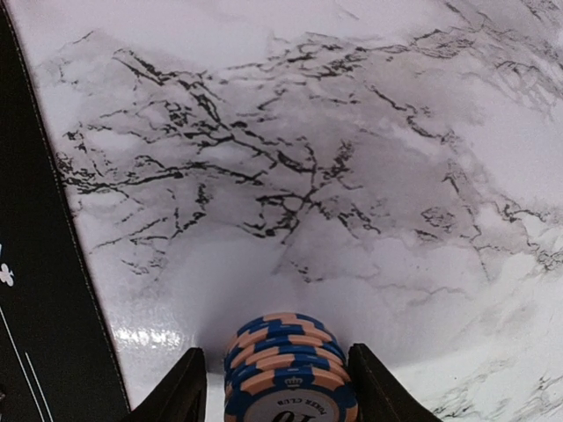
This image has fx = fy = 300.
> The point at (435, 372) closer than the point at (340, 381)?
No.
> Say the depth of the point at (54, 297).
3.4in.
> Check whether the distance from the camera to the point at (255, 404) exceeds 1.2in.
Yes.
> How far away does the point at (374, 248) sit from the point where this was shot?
3.6in.
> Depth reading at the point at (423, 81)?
3.3in.
